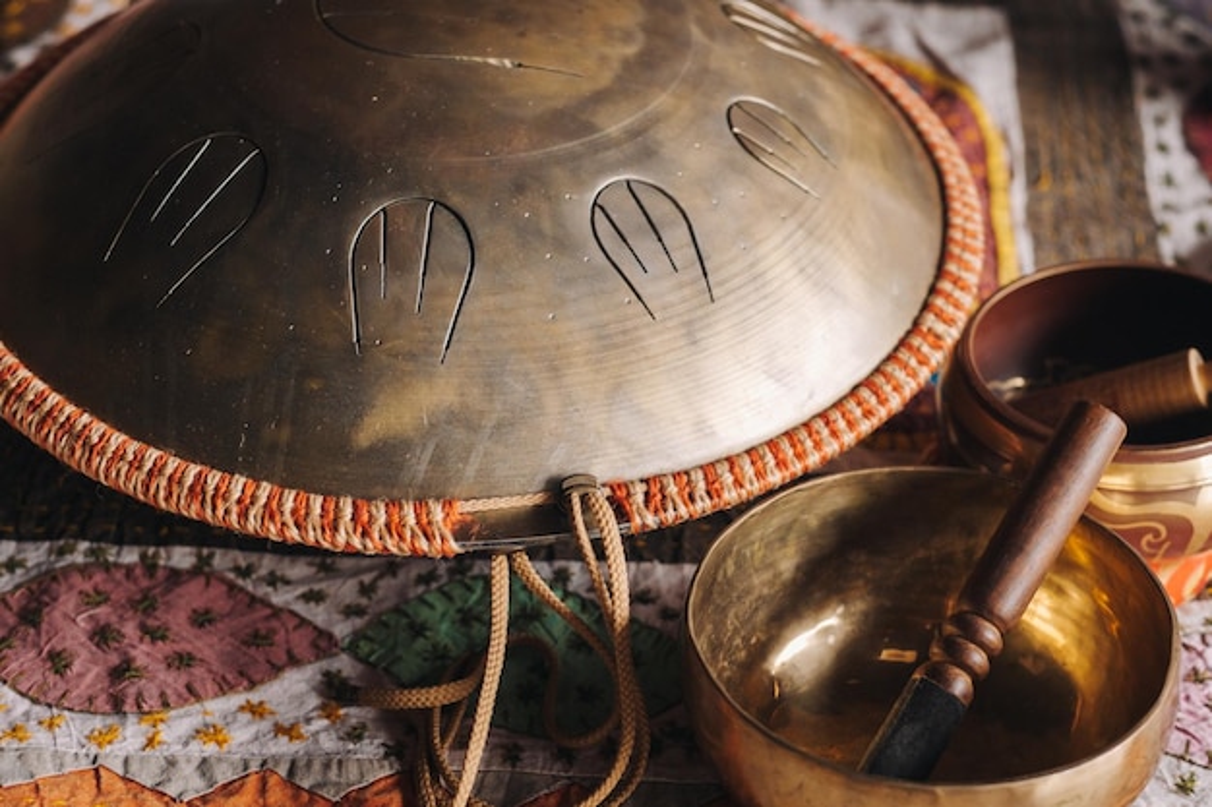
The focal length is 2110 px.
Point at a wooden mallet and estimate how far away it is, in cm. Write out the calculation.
Position in the image: (996, 595)
Edge pixels: (887, 773), (1108, 409)
Size in pixels = sqrt((1108 - 887)**2 + (773 - 409)**2) = 426 px
Physical size ~ 14.5 cm
Depth = focal length * physical size / size in pixels = 2110 * 14.5 / 426 = 71.8 cm
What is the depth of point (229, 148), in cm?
76.8
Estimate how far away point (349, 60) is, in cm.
77.7
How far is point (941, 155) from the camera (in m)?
0.893
